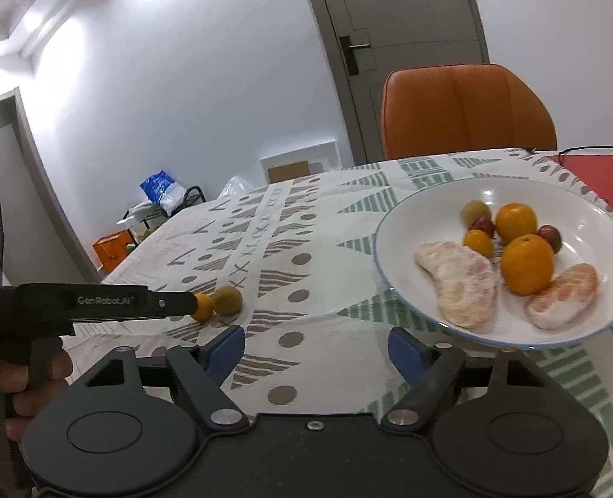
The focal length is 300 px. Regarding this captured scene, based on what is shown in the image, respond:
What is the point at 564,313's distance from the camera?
0.403 ft

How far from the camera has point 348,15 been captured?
1.201 m

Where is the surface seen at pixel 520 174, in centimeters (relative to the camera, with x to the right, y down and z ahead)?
(27.8, -10.0, 31.1)

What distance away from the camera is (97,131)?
1.725m

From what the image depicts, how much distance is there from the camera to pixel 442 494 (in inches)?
1.27

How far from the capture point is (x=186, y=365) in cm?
7.6

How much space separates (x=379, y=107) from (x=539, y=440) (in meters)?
1.658

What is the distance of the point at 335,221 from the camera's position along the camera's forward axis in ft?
1.081

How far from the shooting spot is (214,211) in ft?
1.646

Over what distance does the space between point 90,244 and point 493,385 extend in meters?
2.985

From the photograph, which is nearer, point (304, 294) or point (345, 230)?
point (304, 294)

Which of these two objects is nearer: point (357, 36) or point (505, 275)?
point (505, 275)

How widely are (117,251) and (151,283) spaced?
7.439ft

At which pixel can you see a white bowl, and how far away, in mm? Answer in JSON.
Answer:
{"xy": [392, 230], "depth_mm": 227}

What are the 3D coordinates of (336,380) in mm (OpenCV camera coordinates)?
(18, 78, 165)

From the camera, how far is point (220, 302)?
243mm

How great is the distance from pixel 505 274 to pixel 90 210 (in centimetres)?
282.9

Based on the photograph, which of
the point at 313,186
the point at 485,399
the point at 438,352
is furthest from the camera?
the point at 313,186
